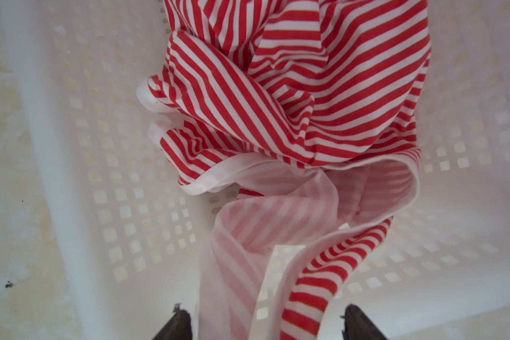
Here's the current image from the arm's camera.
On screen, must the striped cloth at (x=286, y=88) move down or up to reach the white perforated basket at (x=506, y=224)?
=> down
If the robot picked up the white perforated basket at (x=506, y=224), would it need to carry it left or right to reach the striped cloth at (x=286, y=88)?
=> left
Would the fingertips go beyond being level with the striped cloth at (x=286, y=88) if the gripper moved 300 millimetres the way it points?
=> yep
